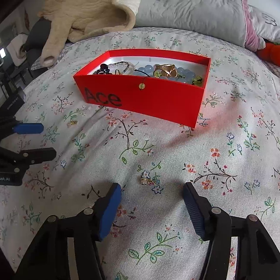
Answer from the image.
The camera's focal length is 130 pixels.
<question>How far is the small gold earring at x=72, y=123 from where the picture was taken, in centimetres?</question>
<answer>about 18.3 cm</answer>
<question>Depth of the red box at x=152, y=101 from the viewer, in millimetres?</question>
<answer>about 142 mm</answer>
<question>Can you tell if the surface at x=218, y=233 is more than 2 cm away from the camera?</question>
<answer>yes</answer>
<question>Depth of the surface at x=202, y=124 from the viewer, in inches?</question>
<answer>about 5.8 in</answer>
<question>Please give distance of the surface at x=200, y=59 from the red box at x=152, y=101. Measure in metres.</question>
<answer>about 0.101 m</answer>
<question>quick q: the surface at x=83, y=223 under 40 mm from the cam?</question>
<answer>no</answer>
